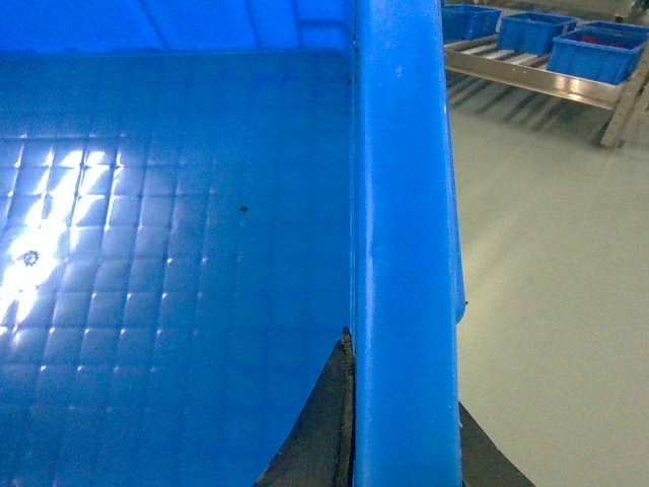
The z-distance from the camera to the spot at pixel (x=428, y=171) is 7.2 centimetres.
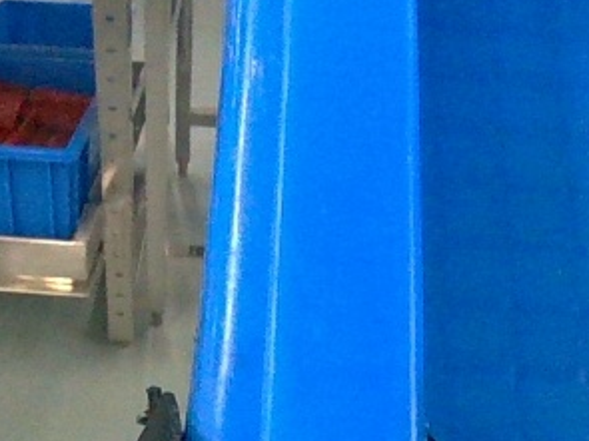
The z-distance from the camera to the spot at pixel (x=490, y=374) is 24.6 centimetres.
